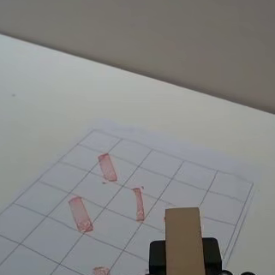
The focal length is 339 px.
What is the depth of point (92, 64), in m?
0.487
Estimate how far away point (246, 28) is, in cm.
38.0
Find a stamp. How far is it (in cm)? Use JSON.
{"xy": [184, 259], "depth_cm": 15.5}
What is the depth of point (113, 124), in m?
0.389
